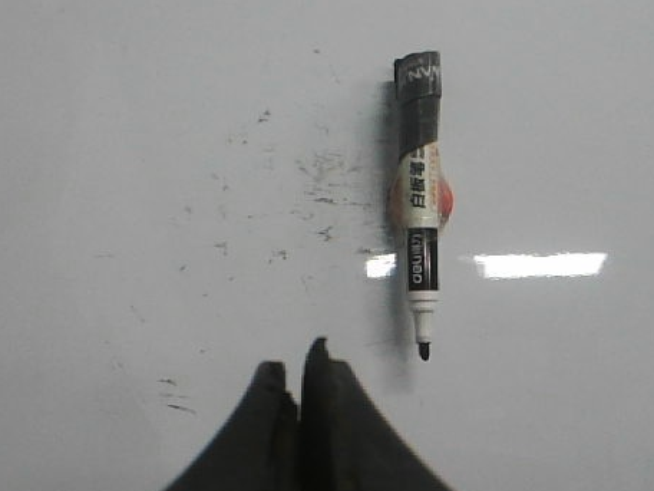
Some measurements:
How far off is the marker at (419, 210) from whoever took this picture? I'd estimate 315 millimetres.
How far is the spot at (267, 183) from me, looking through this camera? About 341 millimetres.
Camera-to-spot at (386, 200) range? Close to 343 millimetres.
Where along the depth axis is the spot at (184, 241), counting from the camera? Close to 337 millimetres.
